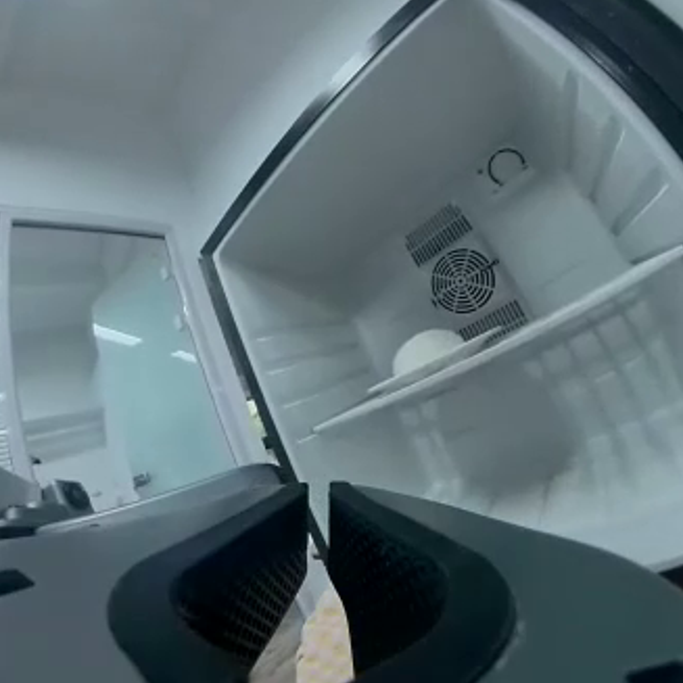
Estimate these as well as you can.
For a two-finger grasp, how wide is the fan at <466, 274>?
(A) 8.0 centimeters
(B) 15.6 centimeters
(A) 8.0 centimeters

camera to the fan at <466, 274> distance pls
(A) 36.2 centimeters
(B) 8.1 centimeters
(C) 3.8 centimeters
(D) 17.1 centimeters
(A) 36.2 centimeters

